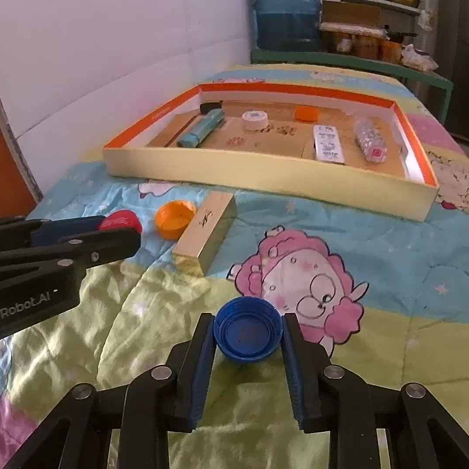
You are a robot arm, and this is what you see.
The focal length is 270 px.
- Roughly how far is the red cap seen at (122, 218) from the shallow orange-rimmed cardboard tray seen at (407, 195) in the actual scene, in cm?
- roughly 19.7 cm
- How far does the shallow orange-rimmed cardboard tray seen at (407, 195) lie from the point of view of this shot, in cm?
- roughly 16.8 cm
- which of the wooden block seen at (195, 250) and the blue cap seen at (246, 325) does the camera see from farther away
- the wooden block
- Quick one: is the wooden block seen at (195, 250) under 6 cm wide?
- yes
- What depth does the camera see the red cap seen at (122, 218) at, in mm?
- roughly 163 mm
